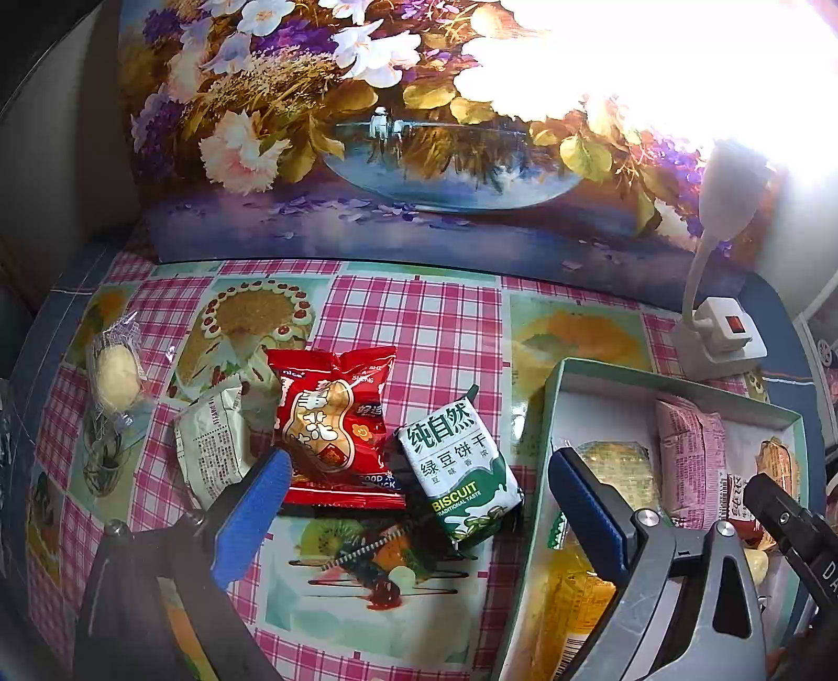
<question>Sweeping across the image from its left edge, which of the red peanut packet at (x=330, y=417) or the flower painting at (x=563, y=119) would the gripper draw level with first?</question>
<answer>the red peanut packet</answer>
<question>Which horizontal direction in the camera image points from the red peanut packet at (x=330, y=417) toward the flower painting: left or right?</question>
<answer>right</answer>
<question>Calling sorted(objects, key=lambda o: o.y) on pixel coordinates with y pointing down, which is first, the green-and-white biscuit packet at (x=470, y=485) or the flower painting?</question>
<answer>the flower painting</answer>
